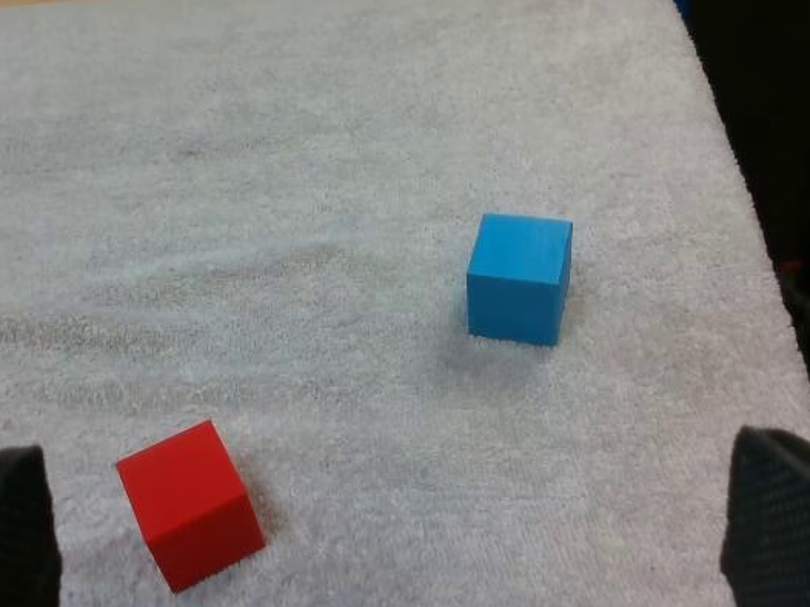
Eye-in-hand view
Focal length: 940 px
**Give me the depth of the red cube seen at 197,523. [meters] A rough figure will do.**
0.33 meters

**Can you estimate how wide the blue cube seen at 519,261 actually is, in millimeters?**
40 millimeters

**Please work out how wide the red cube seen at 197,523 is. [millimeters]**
39 millimeters

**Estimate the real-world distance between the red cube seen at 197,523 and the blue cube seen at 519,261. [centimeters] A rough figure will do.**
17 centimeters

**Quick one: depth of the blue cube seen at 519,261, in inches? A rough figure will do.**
16 inches

